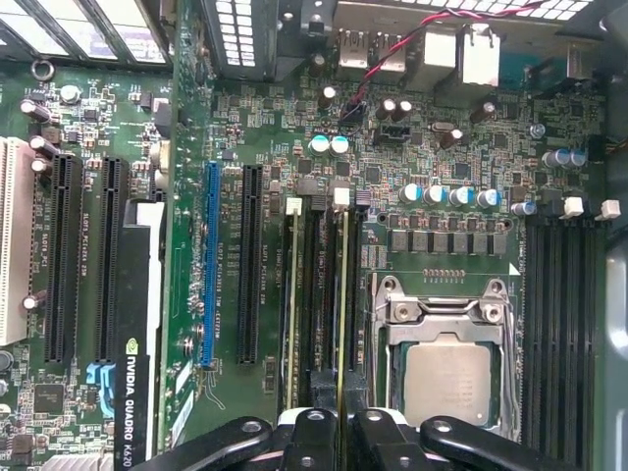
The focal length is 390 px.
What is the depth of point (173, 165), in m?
0.11
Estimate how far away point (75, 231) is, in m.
0.17
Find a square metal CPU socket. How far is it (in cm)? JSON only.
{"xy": [450, 364], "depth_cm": 18.7}
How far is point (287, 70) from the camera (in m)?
0.19
